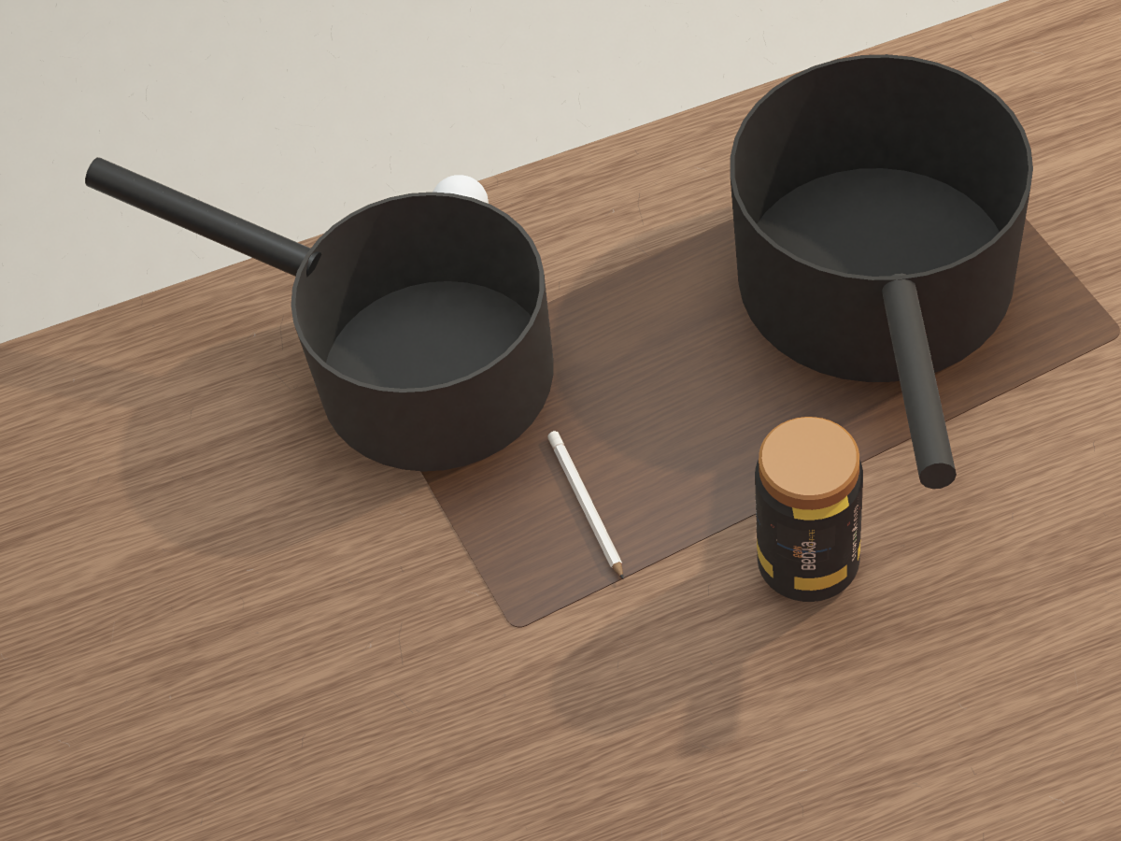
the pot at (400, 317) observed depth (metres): 1.56
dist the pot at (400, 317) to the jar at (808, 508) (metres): 0.38
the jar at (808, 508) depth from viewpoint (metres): 1.32
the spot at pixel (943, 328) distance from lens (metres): 1.46
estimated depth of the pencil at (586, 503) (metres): 1.45
